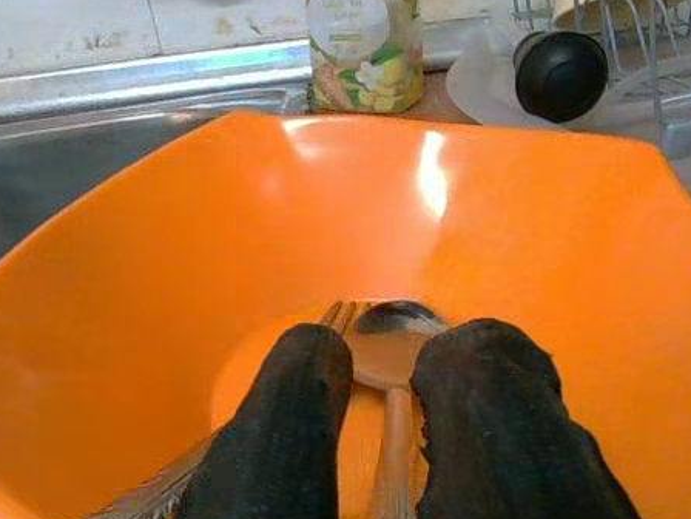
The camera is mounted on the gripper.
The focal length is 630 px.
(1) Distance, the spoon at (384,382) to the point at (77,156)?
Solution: approximately 0.419 m
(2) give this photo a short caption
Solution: utensils in a basin by the sink
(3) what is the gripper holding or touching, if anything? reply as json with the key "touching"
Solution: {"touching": "a brown utensil with a long handle"}
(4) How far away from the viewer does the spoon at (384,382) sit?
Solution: approximately 0.177 m
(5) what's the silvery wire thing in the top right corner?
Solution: a dish rack
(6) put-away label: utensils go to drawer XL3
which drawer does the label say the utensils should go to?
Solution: XL3
